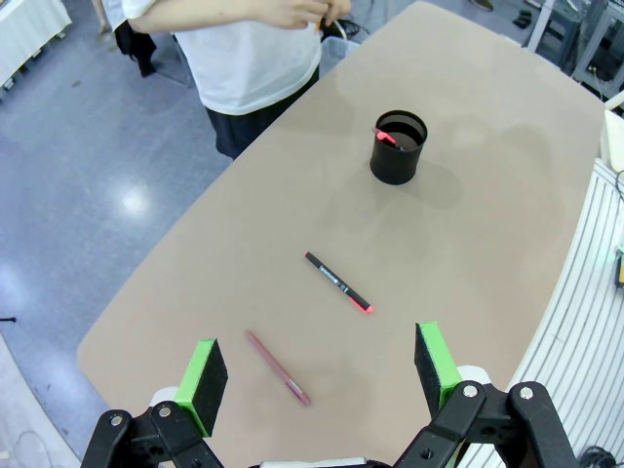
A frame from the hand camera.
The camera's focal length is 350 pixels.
[request] How far should the jaws open to grab the pen holder @ (395, 160)? Roughly is fine.
[reply] 75 millimetres
[request] Looking at this photo, what's the depth of the thin reddish-brown pen @ (271, 361)? Roughly is fine.
[reply] 495 millimetres
